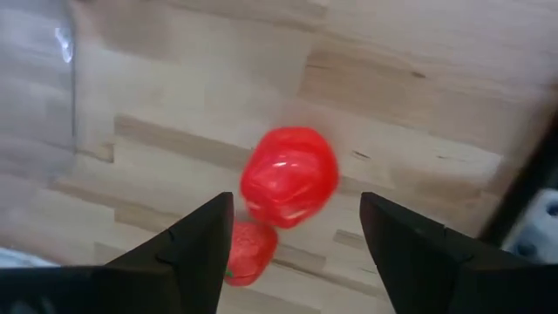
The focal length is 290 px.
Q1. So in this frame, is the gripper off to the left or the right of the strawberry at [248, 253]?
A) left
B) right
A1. B

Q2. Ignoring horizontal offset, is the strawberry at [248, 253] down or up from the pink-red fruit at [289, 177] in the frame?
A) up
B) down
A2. B

